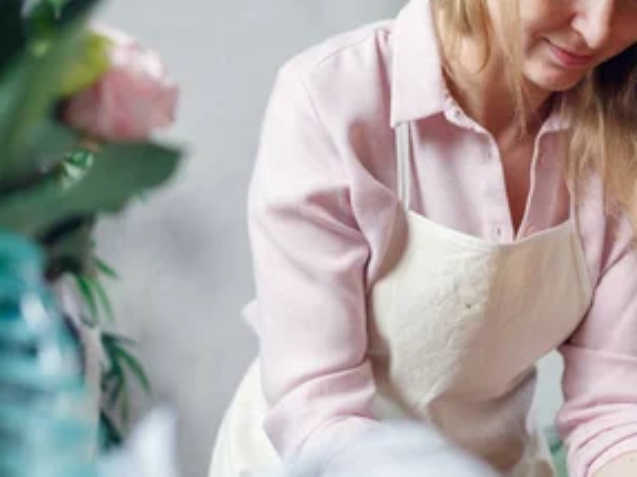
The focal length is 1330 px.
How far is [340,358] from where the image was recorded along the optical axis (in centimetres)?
146

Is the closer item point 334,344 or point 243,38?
point 334,344

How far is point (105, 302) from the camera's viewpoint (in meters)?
3.41

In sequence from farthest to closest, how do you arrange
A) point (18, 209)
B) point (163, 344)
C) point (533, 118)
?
1. point (163, 344)
2. point (533, 118)
3. point (18, 209)

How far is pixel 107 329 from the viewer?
3852 mm

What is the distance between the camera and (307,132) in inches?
60.5

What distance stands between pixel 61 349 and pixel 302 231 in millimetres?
973

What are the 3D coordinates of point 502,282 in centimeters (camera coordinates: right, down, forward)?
(23, 6, 164)

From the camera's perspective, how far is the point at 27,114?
0.51 meters

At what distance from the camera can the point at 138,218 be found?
13.2ft

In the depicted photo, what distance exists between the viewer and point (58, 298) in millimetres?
807

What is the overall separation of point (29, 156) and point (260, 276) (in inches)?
38.8

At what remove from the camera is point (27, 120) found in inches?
20.4

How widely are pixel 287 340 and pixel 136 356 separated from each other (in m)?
2.54

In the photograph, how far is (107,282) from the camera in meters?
3.88

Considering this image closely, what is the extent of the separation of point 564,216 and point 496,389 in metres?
0.24

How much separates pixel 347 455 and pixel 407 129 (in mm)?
1080

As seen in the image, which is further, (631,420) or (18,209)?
(631,420)

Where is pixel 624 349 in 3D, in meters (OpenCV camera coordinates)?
(0.39, 0.14, 1.67)

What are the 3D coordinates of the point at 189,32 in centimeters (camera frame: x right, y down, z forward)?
(-40, -64, 413)

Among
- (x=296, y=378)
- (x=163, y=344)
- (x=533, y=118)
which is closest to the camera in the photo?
(x=296, y=378)

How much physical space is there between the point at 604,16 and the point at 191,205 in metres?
2.66

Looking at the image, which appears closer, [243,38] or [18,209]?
[18,209]
